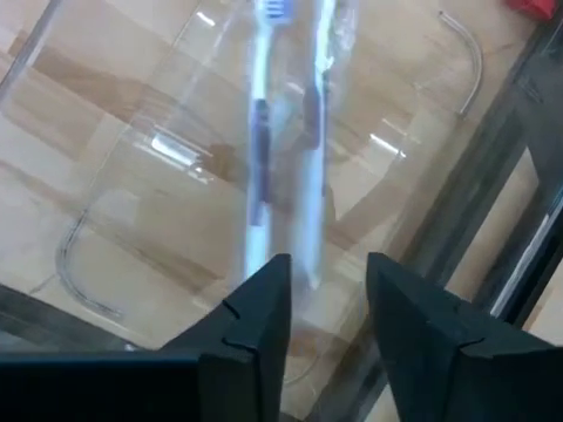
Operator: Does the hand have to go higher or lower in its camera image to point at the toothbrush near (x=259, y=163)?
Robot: Up
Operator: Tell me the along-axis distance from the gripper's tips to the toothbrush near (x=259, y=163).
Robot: 8.5 centimetres
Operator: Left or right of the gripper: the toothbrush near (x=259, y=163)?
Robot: Left
